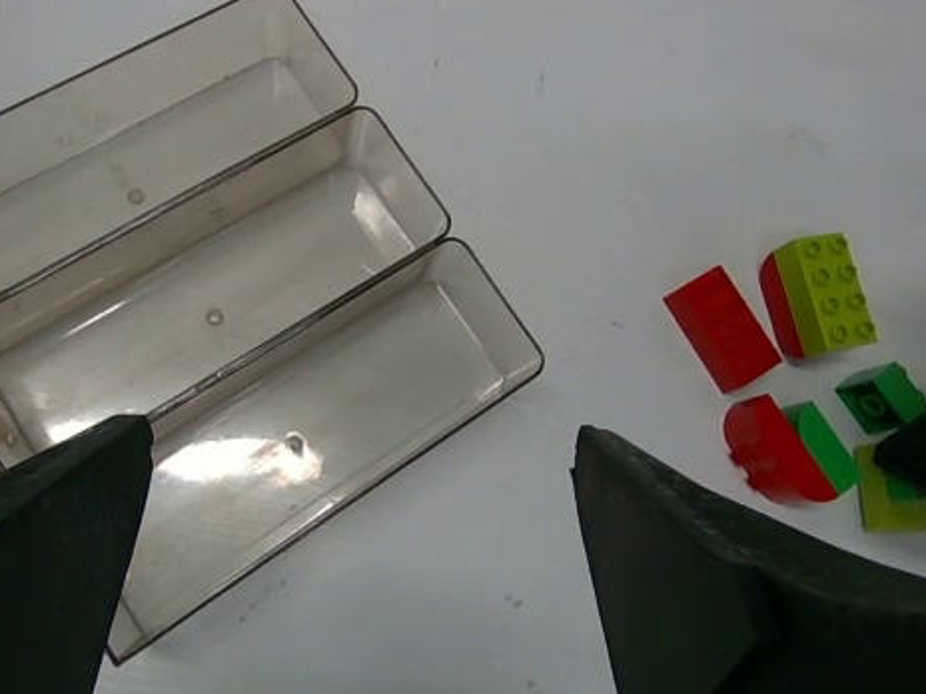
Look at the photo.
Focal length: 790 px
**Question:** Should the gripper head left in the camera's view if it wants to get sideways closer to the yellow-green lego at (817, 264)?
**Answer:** no

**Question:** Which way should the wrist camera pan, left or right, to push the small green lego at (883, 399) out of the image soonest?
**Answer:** left

